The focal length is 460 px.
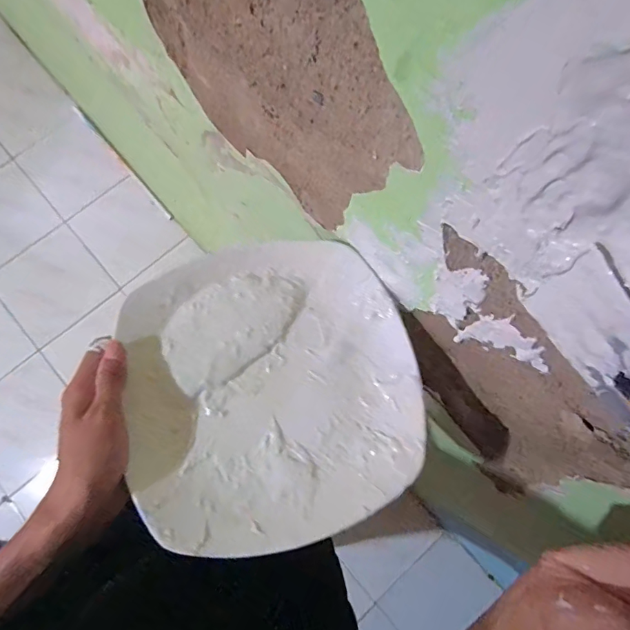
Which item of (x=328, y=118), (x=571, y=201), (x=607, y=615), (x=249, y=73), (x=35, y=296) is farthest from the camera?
(x=35, y=296)

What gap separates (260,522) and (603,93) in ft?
1.046

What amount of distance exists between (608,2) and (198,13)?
30.2cm

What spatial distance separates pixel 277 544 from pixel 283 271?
0.215 metres

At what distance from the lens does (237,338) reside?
1.240 ft

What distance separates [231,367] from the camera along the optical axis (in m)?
0.376

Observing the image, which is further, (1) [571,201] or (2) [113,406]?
(2) [113,406]

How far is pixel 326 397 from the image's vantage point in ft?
1.223

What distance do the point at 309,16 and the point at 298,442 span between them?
285 mm

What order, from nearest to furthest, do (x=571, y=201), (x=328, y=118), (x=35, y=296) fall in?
(x=571, y=201)
(x=328, y=118)
(x=35, y=296)

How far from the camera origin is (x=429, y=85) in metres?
0.193

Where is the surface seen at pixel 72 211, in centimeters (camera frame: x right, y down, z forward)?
(-82.1, -34.9, 154.7)

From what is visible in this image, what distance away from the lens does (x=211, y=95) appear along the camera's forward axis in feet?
1.393

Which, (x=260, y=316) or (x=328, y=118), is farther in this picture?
(x=260, y=316)

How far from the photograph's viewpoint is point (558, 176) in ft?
0.574

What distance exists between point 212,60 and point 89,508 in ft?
1.121

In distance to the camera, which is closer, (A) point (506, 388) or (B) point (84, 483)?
(B) point (84, 483)

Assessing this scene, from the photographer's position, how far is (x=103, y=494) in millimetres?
317

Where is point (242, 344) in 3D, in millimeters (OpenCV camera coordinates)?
(-60, 25, 379)

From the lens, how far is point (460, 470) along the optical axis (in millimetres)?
1280

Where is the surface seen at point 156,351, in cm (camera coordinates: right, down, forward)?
(-13.0, 3.0, 37.2)

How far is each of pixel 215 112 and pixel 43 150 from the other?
1465 millimetres

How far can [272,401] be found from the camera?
370 millimetres
